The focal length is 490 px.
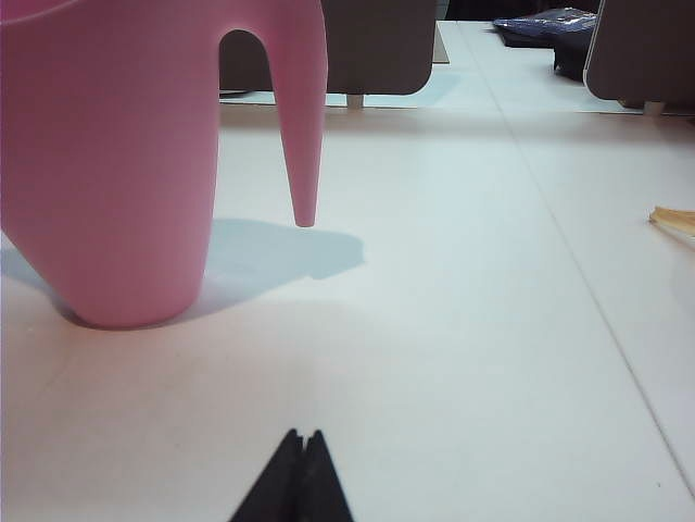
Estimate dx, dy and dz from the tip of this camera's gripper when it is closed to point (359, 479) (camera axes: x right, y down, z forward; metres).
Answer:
(0.012, 0.067, 0.141)

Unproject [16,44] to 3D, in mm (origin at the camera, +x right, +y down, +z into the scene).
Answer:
(-135, -86, 198)

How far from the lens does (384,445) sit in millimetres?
251

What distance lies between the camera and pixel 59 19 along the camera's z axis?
0.20 meters

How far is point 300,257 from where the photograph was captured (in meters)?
0.39

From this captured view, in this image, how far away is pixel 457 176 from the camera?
0.51 m

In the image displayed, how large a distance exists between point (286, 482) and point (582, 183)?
499mm

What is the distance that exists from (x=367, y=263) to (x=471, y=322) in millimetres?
96

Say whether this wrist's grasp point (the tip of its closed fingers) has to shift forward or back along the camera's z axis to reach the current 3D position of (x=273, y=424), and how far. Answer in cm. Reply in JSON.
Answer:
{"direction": "forward", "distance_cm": 16.6}

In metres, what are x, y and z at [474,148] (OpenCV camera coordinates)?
(0.141, -0.130, 0.580)

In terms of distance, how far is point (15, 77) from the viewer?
205 millimetres

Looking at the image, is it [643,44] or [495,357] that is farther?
[643,44]

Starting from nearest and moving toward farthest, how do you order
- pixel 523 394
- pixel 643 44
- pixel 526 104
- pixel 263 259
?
1. pixel 523 394
2. pixel 263 259
3. pixel 643 44
4. pixel 526 104

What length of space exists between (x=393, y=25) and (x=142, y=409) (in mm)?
544

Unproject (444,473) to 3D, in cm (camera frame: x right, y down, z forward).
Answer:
(4.4, 10.3, 23.9)

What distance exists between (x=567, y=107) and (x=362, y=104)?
292 mm

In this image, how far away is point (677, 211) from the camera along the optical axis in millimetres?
431

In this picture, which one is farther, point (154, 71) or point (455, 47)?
point (455, 47)

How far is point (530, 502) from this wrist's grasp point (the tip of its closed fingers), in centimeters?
17.5

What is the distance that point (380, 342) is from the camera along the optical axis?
0.31 m

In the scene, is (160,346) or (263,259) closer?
(160,346)

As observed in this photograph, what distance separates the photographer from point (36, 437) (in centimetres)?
25.4

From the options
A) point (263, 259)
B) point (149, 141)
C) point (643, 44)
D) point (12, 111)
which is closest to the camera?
point (12, 111)

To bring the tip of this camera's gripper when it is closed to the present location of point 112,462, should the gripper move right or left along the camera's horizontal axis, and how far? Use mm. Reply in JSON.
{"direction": "left", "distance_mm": 109}

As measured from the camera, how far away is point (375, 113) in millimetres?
679

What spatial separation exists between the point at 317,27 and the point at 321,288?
0.17 metres

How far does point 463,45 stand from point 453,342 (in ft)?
2.98
